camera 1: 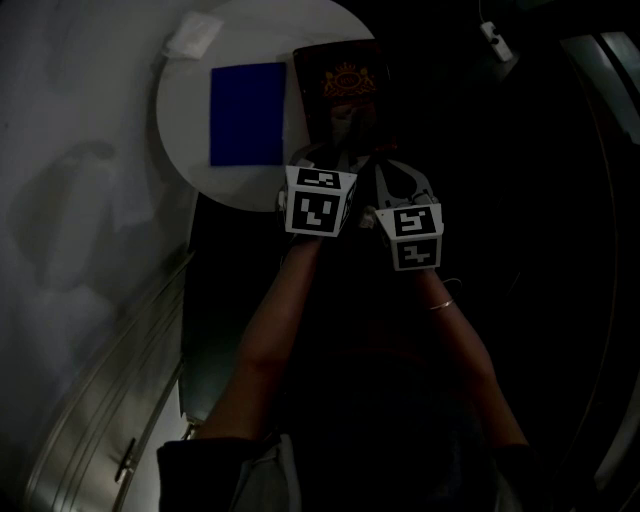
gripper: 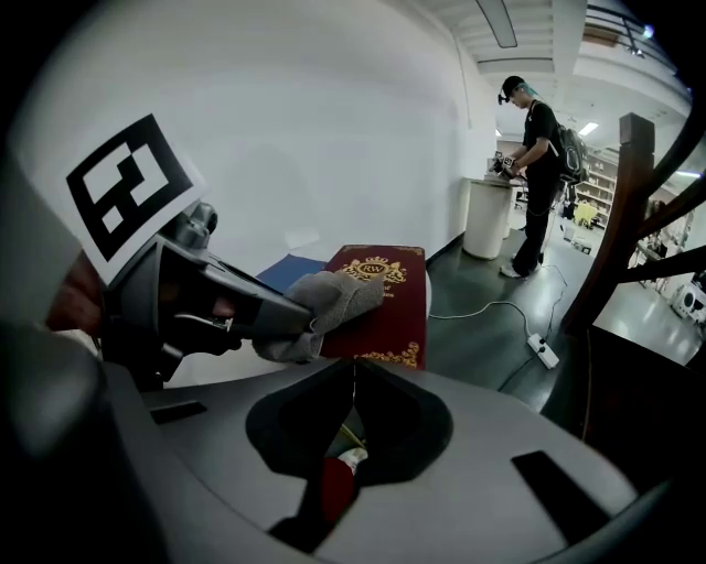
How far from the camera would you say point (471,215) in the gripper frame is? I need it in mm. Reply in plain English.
Point (471,215) in the gripper frame sits 1356 mm from the camera.
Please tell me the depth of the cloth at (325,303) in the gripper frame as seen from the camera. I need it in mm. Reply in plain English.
In camera coordinates, the cloth at (325,303) in the gripper frame has a depth of 162 mm.
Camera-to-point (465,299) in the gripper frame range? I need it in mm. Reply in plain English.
Point (465,299) in the gripper frame is at a depth of 1052 mm.
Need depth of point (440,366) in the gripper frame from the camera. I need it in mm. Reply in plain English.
Point (440,366) in the gripper frame sits 734 mm from the camera.
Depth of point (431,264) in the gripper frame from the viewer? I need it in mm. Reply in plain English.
As far as I can tell, point (431,264) in the gripper frame is 1442 mm from the camera.
